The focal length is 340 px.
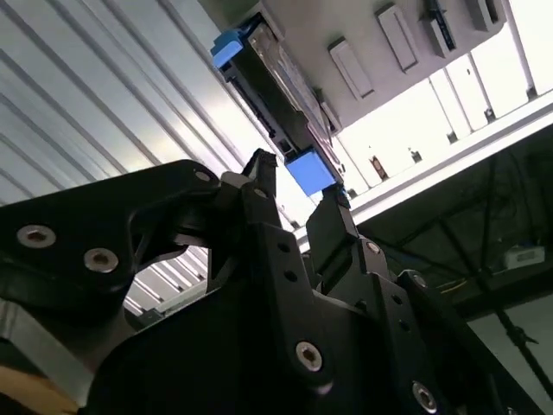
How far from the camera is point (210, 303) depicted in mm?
77

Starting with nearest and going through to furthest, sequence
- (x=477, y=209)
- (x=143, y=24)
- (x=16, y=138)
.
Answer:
1. (x=143, y=24)
2. (x=16, y=138)
3. (x=477, y=209)

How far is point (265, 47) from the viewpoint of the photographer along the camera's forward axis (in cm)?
20.1

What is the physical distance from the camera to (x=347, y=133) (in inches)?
14.15

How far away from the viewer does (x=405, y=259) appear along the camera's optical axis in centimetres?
133.9

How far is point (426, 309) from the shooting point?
4.23 inches

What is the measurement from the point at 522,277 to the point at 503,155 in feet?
2.026

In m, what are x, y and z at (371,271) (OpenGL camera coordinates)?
(0.031, -0.021, -0.110)

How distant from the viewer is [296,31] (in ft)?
0.980

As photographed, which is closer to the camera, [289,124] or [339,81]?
[289,124]

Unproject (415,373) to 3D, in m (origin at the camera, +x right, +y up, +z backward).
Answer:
(0.030, -0.036, -0.073)

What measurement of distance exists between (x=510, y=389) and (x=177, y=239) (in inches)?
3.89

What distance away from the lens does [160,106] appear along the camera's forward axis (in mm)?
349

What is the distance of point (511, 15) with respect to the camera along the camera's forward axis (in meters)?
0.296

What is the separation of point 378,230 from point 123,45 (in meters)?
1.258

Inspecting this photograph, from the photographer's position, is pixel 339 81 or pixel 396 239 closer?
pixel 339 81

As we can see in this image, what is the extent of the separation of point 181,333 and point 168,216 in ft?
0.137
